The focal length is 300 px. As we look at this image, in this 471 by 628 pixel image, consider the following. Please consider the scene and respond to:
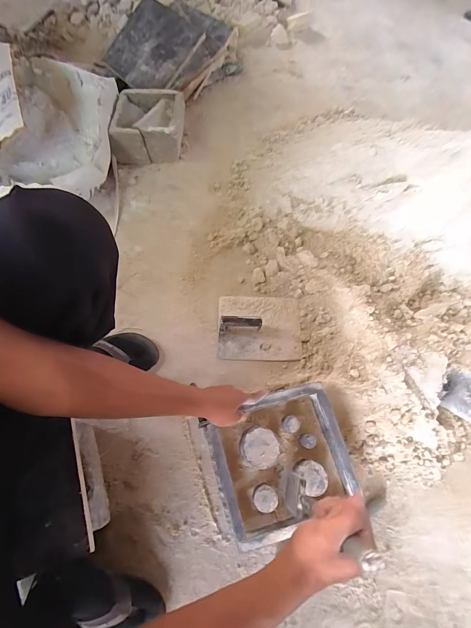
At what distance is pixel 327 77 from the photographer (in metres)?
1.13

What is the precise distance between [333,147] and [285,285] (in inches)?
15.04

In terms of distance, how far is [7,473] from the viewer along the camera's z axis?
401 millimetres

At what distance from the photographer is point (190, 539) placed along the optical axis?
0.58 metres

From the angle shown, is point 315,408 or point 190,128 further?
point 190,128

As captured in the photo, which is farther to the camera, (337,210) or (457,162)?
(337,210)

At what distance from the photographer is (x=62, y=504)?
42.3cm

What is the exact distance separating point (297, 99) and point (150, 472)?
1.18 metres

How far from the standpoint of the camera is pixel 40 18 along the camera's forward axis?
1.05 m

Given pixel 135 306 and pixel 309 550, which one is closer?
pixel 309 550

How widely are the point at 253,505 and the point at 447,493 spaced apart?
0.44m

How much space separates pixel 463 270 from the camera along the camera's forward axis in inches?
31.37

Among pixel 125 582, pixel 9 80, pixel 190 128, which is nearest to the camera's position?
pixel 125 582

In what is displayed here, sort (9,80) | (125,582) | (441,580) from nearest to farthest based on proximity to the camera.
(125,582), (441,580), (9,80)

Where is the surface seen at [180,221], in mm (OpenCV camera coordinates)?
(-162, -250, 842)

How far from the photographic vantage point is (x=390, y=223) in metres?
0.80

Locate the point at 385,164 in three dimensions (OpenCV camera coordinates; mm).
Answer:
(343, -344, 770)

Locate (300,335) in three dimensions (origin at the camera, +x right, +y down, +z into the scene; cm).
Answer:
(15.3, 5.9, 75.7)

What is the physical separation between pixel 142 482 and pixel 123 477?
0.04m

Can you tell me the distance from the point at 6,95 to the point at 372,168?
0.89m

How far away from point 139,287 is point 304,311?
0.43m

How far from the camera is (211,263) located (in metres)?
0.82

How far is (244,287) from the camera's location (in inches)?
31.40
